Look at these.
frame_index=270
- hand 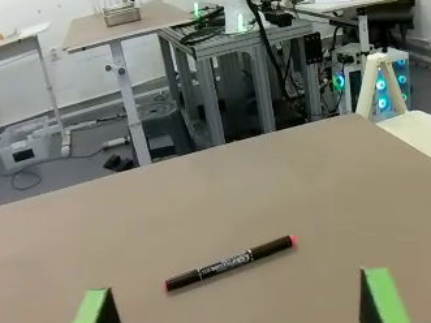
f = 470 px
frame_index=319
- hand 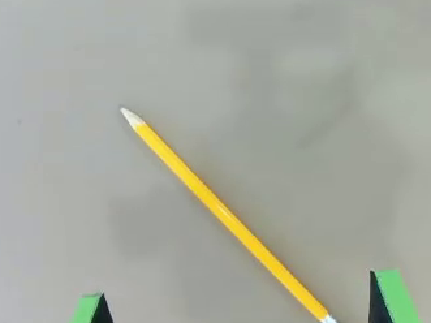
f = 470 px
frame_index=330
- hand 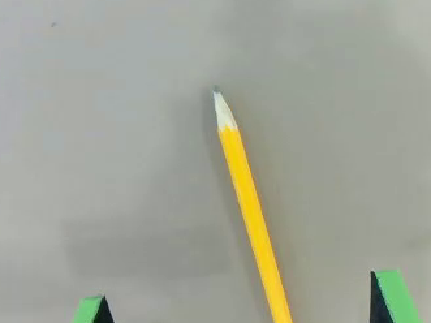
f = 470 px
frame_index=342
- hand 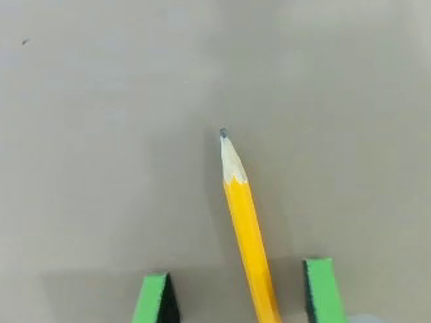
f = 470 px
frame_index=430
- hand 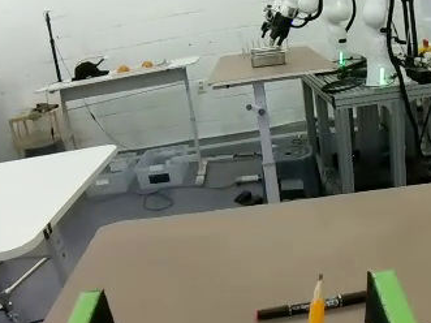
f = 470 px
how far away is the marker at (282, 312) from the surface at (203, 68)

3.90 metres

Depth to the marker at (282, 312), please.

0.45 metres

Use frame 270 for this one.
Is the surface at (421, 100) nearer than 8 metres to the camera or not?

yes

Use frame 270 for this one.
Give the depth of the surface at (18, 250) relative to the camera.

0.53 metres

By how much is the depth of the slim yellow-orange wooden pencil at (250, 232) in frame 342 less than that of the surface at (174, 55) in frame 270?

2.64 metres

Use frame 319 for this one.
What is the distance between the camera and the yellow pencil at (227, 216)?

0.26 metres

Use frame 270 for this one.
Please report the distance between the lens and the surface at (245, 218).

0.52 metres

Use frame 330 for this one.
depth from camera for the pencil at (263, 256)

0.19 metres

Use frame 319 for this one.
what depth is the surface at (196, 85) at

0.26 metres

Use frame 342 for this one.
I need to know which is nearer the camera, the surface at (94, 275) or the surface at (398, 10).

the surface at (398, 10)

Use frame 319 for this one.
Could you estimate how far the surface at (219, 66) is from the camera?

0.26 metres

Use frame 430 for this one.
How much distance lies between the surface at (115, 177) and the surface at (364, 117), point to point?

2.04 metres

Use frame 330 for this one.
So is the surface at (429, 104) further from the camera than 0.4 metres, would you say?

no

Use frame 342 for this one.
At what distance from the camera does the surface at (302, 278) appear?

0.16 metres

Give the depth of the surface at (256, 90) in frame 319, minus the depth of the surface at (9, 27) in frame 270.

-3.45 metres

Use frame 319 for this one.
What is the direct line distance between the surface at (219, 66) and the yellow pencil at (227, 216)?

0.08 metres

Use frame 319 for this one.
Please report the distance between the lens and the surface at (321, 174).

0.26 metres

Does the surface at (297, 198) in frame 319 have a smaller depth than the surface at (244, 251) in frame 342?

no

